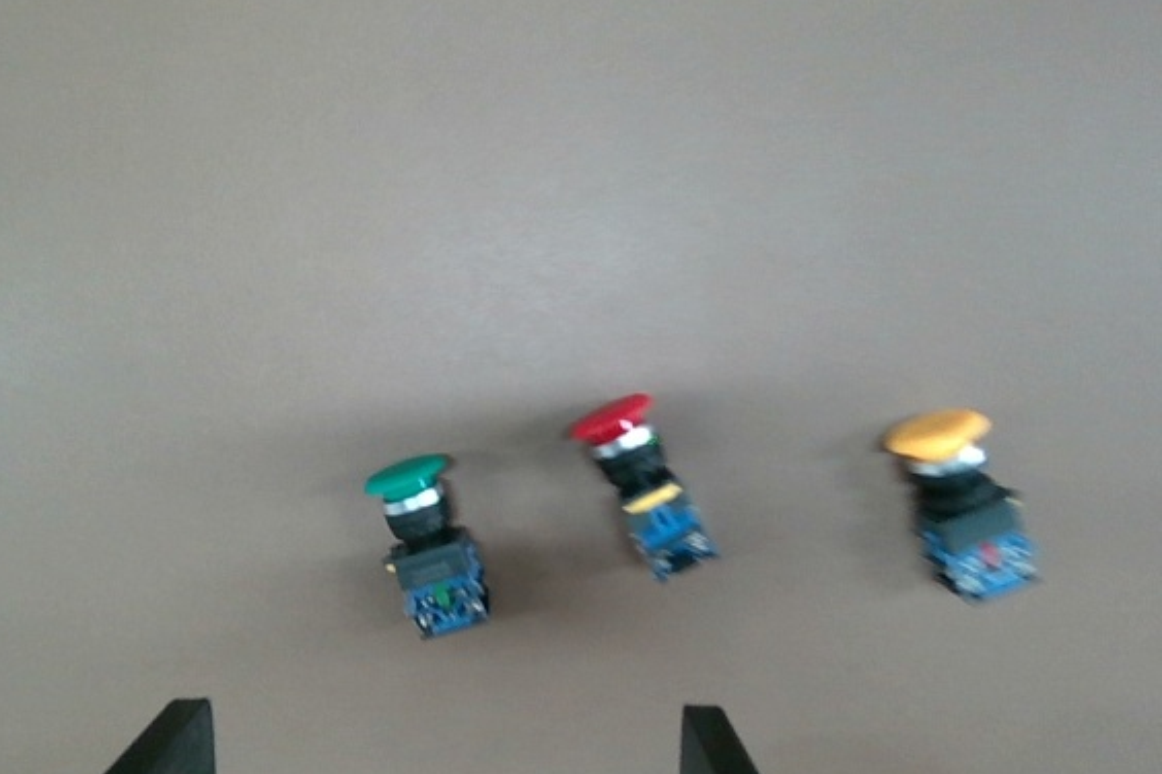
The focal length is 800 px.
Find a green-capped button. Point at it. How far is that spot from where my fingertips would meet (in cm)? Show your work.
Where the fingertips would meet: at (455, 725), depth ≈ 16.4 cm
Green-capped button: at (400, 482), depth ≈ 35.6 cm
Ahead = object depth - fingertip depth = 35.6 - 16.4 = 19.2 cm
Right of the fingertips ≈ -3.7 cm
Down from the fingertips ≈ -3.9 cm
Distance = √(ahead² + right² + down²) = √(19.2² + (-3.7)² + (-3.9)²) = 19.9 cm
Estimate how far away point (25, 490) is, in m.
0.39
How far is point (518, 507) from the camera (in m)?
0.38
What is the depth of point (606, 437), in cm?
34.7
